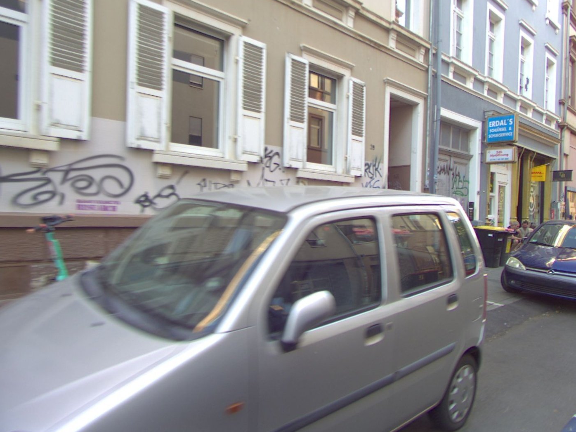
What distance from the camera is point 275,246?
10.6 feet

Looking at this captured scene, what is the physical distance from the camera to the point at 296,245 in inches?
120

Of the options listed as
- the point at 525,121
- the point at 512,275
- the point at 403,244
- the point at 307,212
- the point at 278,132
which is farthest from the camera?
the point at 525,121

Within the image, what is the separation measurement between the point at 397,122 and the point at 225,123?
18.1 ft

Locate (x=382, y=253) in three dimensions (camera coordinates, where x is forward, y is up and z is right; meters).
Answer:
(3.92, -0.34, 0.87)

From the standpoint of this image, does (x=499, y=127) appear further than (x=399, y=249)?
Yes

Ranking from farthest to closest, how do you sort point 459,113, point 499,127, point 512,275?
point 499,127
point 459,113
point 512,275

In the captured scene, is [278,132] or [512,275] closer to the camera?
[278,132]

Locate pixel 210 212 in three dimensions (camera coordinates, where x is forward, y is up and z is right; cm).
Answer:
(225, 2, -43)

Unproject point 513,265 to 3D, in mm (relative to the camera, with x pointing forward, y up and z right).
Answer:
(7762, -853, 4065)

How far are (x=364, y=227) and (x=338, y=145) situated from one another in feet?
19.0

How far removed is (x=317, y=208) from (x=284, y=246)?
3.49 ft

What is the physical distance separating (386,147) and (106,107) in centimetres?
595

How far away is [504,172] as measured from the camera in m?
13.8

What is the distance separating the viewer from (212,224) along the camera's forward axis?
2127 millimetres

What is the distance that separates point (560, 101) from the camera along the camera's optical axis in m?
17.1

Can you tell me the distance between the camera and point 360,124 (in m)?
8.16

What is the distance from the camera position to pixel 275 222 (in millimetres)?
1956

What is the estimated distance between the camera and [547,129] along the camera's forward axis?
1518 cm

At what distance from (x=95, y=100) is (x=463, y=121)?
979 centimetres

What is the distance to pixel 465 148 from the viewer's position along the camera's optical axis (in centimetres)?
1187

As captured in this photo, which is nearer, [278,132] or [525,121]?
[278,132]

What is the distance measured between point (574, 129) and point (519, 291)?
14.0 meters
